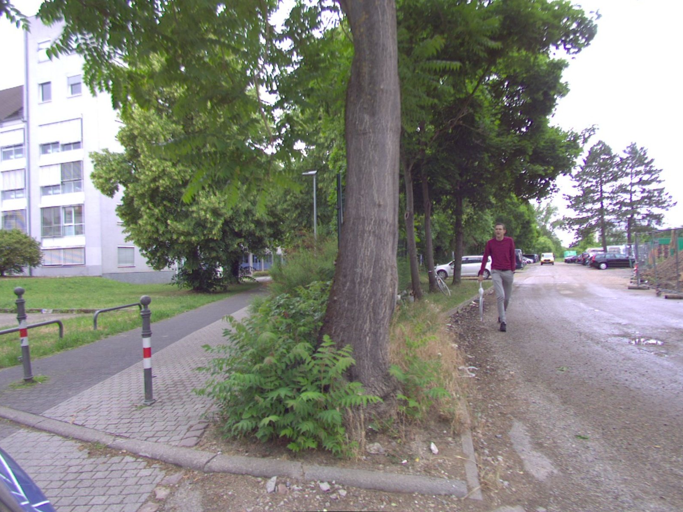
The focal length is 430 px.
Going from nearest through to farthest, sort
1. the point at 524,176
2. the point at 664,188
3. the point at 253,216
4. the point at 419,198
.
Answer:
the point at 419,198, the point at 524,176, the point at 253,216, the point at 664,188

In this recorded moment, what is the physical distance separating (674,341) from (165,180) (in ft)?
53.9

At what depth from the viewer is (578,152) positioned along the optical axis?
15.8 m

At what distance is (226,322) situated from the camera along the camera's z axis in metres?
9.60

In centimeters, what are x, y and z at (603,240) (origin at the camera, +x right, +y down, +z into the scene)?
(3841, -222, 6208)

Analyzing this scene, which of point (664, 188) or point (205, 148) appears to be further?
point (664, 188)

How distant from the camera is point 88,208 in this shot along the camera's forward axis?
30759 mm

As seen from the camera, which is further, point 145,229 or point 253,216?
point 253,216

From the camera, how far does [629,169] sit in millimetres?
57493

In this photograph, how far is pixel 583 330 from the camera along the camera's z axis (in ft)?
24.9

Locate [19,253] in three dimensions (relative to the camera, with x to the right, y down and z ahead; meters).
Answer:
(-20.81, -0.18, 27.67)

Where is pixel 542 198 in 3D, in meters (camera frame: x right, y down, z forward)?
(8.91, -2.49, 18.84)

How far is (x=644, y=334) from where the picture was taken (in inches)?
288

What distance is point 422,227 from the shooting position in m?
27.0

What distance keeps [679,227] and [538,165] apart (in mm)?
5305

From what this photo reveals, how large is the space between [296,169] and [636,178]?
6674cm

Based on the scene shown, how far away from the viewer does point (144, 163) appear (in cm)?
1704

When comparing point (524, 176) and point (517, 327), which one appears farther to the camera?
point (524, 176)

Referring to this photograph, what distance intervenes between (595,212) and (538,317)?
57.8 meters

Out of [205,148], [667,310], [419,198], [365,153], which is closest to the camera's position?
[365,153]

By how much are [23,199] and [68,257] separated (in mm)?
6458

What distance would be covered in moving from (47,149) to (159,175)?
28485 mm

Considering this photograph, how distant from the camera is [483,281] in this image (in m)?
8.51
